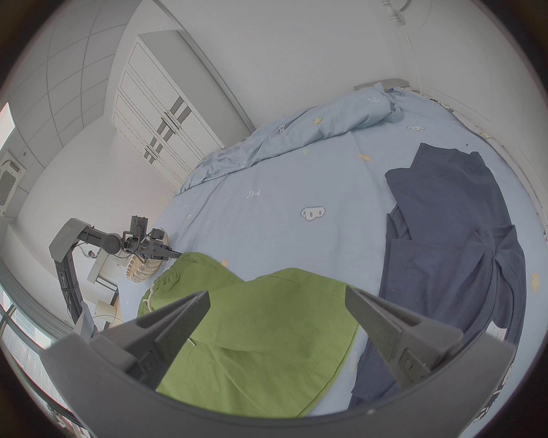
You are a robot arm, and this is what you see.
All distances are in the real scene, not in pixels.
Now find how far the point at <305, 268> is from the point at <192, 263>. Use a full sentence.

The distance from the point at <192, 263> to the point at <305, 268> is 12.2 in.

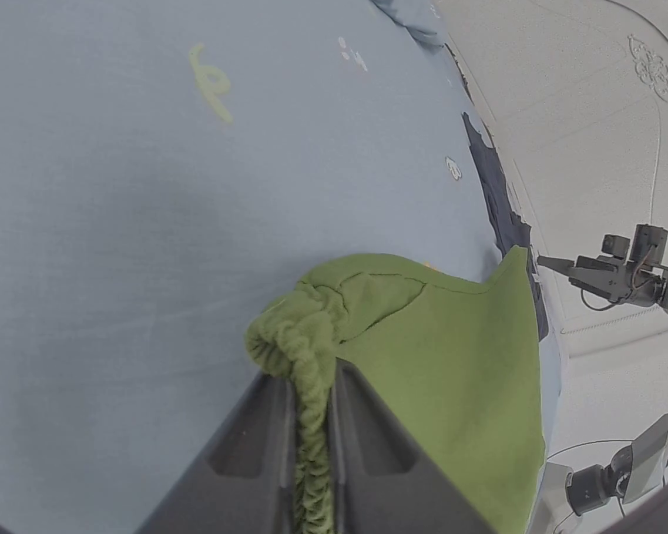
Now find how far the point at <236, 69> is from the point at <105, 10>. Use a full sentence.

The distance from the point at <105, 10> to the point at <236, 69> is 3.1 in.

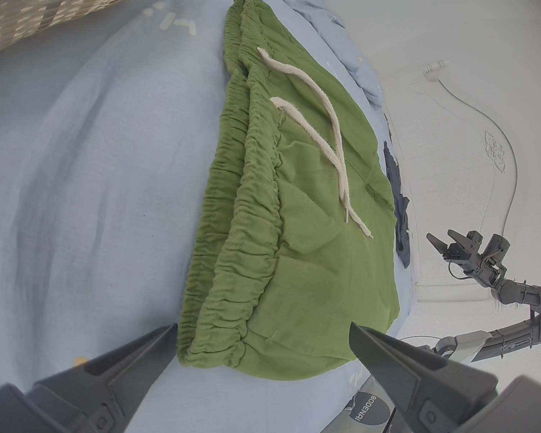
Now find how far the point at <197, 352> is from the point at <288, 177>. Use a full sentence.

The distance from the point at <288, 177> to the point at <197, 352> is 4.3 in.

